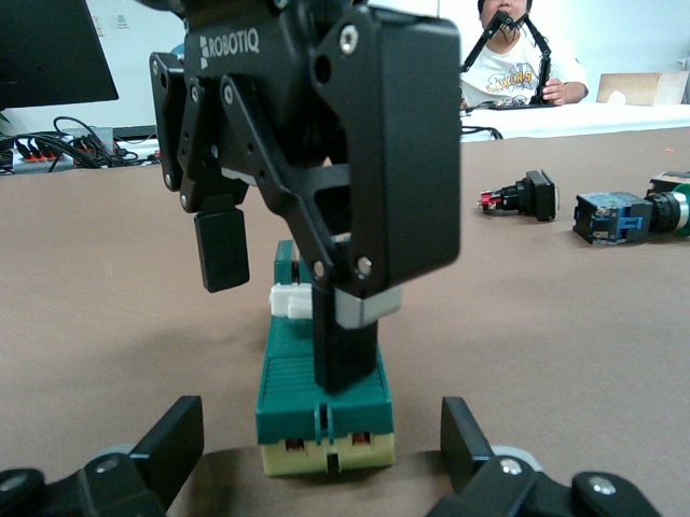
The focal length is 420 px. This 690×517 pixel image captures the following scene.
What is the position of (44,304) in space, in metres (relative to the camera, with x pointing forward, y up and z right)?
(0.259, -0.026, -0.190)

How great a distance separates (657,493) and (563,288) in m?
0.14

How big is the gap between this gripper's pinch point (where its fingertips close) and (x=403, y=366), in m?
0.04

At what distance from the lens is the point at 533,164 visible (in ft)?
1.80

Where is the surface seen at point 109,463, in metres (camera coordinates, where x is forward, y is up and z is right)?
(0.105, -0.051, -0.061)

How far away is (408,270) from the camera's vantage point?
106mm

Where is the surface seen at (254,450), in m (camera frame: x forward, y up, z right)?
(0.149, -0.067, -0.033)

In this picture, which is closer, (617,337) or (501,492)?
(501,492)

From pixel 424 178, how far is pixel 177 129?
118 millimetres

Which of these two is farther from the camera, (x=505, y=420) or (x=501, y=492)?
(x=505, y=420)

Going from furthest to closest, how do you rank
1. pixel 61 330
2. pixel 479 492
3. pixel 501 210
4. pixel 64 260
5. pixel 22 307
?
pixel 501 210 → pixel 64 260 → pixel 22 307 → pixel 61 330 → pixel 479 492

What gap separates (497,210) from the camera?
1.258 ft

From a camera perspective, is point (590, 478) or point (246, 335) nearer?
point (590, 478)

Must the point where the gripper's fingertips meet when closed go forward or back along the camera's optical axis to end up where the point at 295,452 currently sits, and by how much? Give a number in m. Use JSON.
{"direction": "back", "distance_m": 0.030}

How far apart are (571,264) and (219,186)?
0.23 m

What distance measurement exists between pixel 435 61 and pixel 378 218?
0.04m

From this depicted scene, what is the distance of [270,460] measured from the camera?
134 millimetres

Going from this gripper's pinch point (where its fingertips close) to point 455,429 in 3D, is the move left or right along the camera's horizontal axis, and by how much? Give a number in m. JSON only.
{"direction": "right", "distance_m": 0.044}

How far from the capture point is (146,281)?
0.28m

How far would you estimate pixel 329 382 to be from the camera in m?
0.13

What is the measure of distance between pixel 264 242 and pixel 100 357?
157 mm

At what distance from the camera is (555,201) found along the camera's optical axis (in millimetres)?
344

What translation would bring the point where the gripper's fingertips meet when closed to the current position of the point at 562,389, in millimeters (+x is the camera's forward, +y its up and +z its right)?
(4, 11, 97)

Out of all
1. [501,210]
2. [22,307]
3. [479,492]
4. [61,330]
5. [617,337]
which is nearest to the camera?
[479,492]

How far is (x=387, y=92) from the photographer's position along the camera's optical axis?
9.1cm

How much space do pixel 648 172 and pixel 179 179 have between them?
51.7 cm

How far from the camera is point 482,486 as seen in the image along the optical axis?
0.320 feet
